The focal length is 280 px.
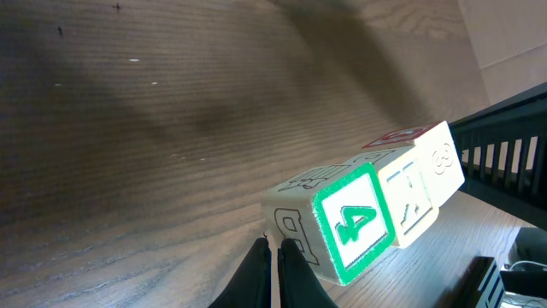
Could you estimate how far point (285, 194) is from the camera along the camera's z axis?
3.69 inches

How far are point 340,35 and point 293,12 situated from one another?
0.074 metres

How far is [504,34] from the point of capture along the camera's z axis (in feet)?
2.194

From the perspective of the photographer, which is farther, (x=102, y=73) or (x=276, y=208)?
(x=102, y=73)

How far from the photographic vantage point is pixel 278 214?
96mm

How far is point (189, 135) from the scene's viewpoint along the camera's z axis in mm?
186

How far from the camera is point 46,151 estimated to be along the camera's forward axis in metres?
0.137

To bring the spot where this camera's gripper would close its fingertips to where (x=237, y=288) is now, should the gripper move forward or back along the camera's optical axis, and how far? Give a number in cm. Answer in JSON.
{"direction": "back", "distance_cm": 3.4}

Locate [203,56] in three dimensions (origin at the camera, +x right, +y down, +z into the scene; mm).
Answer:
(-53, -73, 205)

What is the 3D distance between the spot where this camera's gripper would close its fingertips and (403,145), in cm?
7.0

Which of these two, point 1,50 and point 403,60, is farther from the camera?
point 403,60

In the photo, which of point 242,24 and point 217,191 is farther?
point 242,24

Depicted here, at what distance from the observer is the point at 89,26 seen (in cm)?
16.1

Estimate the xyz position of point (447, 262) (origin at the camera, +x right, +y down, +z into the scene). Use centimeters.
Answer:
(24.2, 15.1, 38.7)

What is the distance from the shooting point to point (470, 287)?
15.52 inches

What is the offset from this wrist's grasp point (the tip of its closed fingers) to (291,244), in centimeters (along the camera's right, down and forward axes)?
(0.6, -0.6, -1.0)

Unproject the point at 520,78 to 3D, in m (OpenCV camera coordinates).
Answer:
(0.602, -0.188, 0.674)

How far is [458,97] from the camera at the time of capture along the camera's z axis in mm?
556

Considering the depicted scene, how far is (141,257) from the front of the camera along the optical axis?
0.154m

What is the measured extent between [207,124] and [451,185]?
0.494 ft

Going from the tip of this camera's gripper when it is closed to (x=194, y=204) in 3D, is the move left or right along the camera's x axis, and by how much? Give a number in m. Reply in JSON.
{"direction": "left", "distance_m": 0.051}

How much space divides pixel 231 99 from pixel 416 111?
32.3 cm

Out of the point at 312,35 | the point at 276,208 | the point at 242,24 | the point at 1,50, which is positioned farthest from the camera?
the point at 312,35

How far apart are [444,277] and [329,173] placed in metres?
0.378

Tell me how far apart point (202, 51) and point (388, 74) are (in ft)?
0.914

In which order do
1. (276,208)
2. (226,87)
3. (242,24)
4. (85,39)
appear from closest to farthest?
(276,208) < (85,39) < (226,87) < (242,24)

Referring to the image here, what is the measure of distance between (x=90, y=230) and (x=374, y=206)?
5.49 inches
